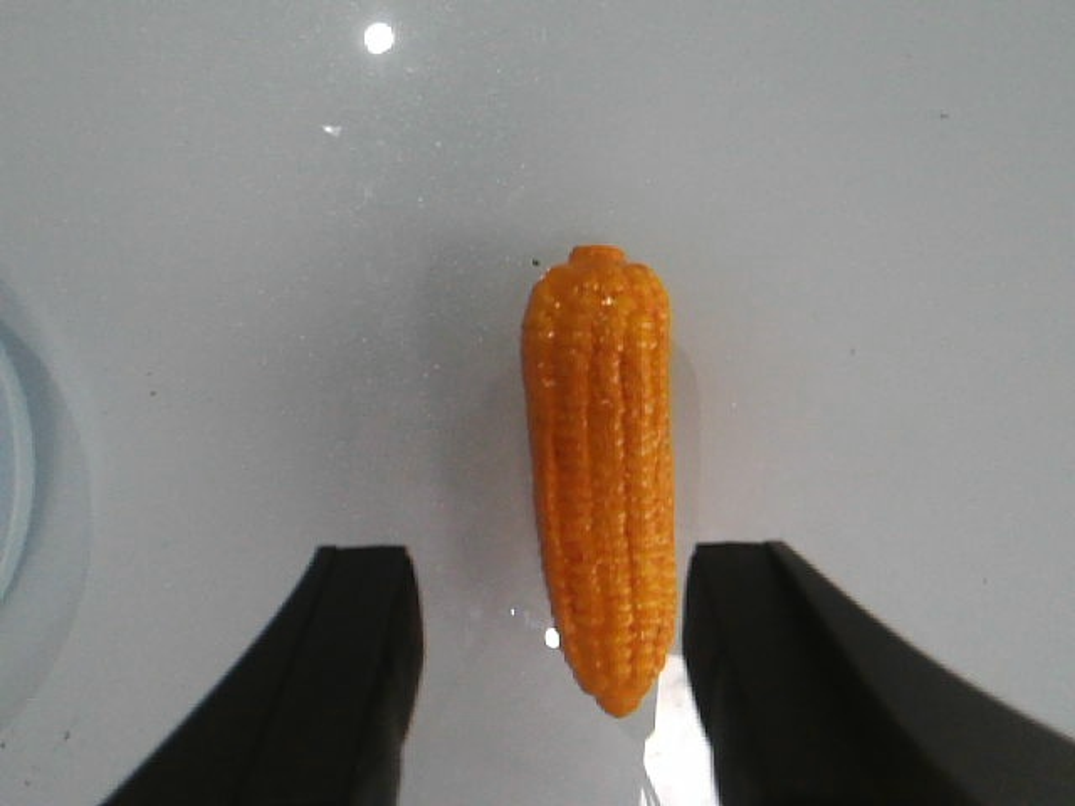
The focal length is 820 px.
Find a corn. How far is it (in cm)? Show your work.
Pixel: (598, 319)
Opposite edges: (593, 245), (605, 709)
Span in pixels = √((605 - 593)² + (709 - 245)²) = 464 px
Real span ≈ 14.1 cm
Distance = focal length · real span / span in pixels = 820 · 14.1 / 464 = 24.9 cm
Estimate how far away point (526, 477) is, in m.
0.283
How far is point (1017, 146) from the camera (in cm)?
28.2
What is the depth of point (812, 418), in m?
0.278
